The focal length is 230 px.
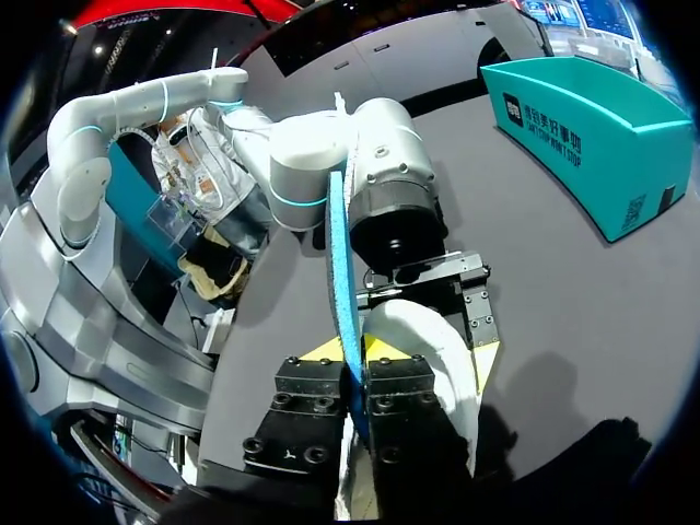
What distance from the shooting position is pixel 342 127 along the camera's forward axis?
268mm

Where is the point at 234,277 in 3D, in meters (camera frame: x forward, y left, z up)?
(1.661, 0.954, -0.199)

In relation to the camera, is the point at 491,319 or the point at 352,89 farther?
the point at 352,89

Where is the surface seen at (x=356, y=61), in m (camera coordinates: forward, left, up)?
(1.649, -0.009, 1.796)

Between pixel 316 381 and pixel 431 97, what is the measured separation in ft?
8.16

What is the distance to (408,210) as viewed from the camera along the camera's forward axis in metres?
0.14

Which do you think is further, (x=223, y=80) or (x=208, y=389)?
(x=208, y=389)

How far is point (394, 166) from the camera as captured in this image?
0.21m

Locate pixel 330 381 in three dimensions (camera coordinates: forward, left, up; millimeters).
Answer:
(76, 9, -48)

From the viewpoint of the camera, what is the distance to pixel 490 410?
0.13m

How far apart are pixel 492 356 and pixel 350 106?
2447 mm

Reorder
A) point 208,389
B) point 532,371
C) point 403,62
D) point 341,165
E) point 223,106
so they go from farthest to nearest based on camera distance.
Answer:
point 403,62
point 208,389
point 223,106
point 341,165
point 532,371

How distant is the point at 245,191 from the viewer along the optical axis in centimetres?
118.4

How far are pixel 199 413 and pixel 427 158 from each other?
820 millimetres

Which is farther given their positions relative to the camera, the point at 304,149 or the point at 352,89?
the point at 352,89

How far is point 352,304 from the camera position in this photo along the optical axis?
0.327 ft

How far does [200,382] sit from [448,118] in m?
1.06

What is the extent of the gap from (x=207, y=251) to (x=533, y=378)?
86.55 inches

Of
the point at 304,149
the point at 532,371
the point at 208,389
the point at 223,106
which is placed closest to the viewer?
the point at 532,371

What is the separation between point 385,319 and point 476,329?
0.261ft

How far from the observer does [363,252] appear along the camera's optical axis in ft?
0.56

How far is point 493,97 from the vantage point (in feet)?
1.05

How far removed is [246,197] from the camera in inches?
47.01
